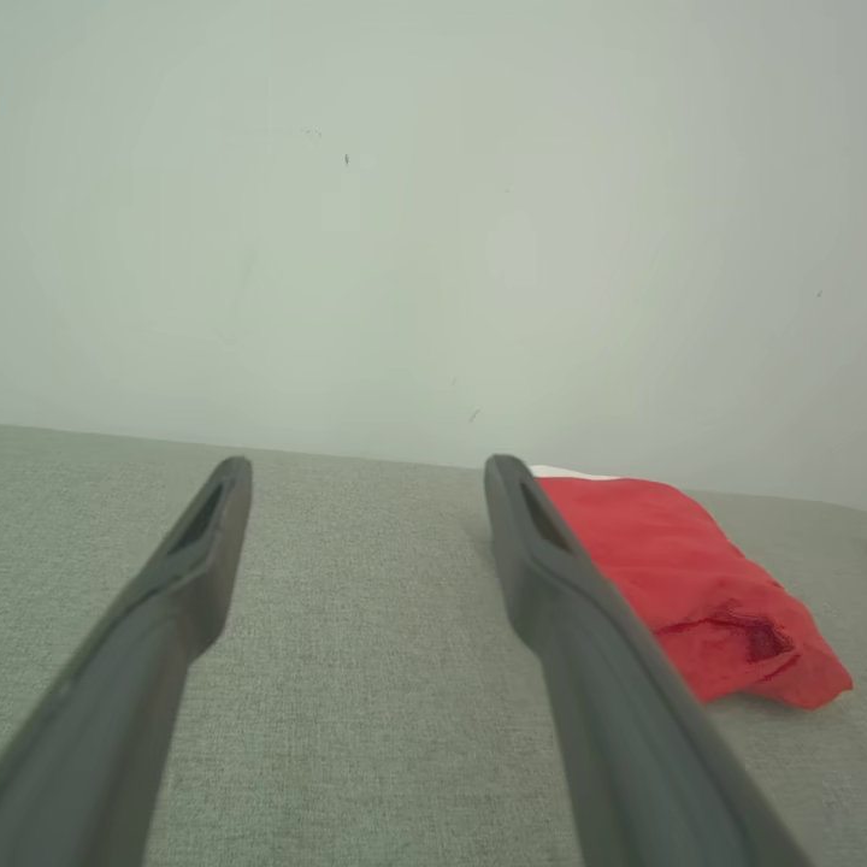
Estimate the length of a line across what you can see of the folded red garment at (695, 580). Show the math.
True size ≈ 15.8 cm
Edge pixels: (618, 478), (792, 706)
Size in the image = √((792 - 618)² + (706 - 478)²) = 287 px
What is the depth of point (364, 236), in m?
0.586
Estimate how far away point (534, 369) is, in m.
0.663
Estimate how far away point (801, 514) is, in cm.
55.4
